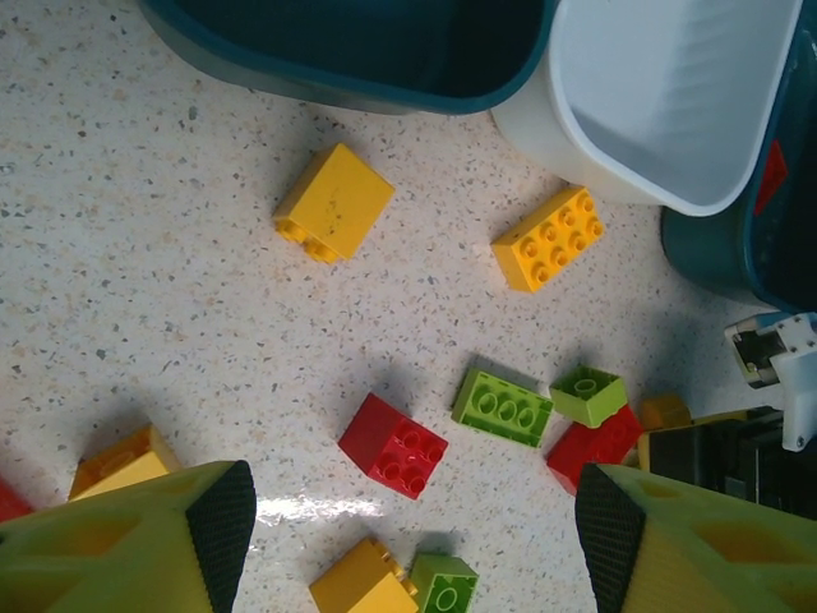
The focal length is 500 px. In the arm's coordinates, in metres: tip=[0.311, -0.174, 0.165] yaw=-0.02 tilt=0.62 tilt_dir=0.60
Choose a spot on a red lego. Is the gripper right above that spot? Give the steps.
Red lego: pixel (395, 443)
Going straight down, the gripper lands at: (247, 344)
Offset right in the image ≈ 0.055 m
Offset up in the image ≈ -0.045 m
Image right, in the arm's axes = (cos(yaw), sin(yaw)) = (cos(-0.02), sin(-0.02)) = (1.000, -0.020)
Image up, in the arm's axes = (-sin(yaw), cos(yaw)) = (0.020, 1.000)
Move = offset right · image right + offset up · image up = 0.055 · (1.000, -0.020) + (-0.045) · (0.020, 1.000) = (0.054, -0.046) m
Target = tip + move = (0.311, -0.174) + (0.054, -0.046) = (0.365, -0.220) m
Distance to move = √(0.054² + (-0.046)²) = 0.071 m
Lined up (within 0.02 m)? 0.071 ≥ 0.02, so no
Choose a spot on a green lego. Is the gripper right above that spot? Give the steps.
Green lego: pixel (504, 406)
Going straight down, the gripper lands at: (247, 344)
Offset right in the image ≈ 0.143 m
Offset up in the image ≈ -0.050 m
Image right, in the arm's axes = (cos(yaw), sin(yaw)) = (cos(-0.02), sin(-0.02)) = (1.000, -0.020)
Image up, in the arm's axes = (-sin(yaw), cos(yaw)) = (0.020, 1.000)
Move = offset right · image right + offset up · image up = 0.143 · (1.000, -0.020) + (-0.050) · (0.020, 1.000) = (0.142, -0.053) m
Target = tip + move = (0.311, -0.174) + (0.142, -0.053) = (0.453, -0.227) m
Distance to move = √(0.142² + (-0.053)²) = 0.152 m
Lined up (within 0.02 m)? 0.152 ≥ 0.02, so no
